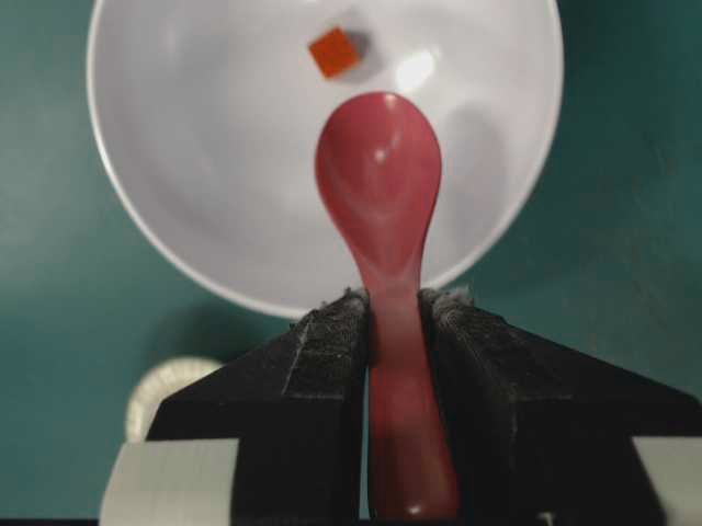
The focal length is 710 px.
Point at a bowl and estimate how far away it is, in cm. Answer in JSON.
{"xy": [199, 197], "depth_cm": 25.7}
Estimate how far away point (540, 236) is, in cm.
28.3
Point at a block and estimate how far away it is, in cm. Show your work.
Position in the image: (331, 52)
Endpoints: (322, 35), (344, 69)
Apparent span = √((344 - 322)² + (69 - 35)²) = 40 px
Physical span ≈ 1.4 cm
Distance = focal length · physical span / apparent span = 710 · 1.4 / 40 = 24.8 cm
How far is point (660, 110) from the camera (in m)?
0.270
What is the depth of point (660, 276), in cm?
27.7
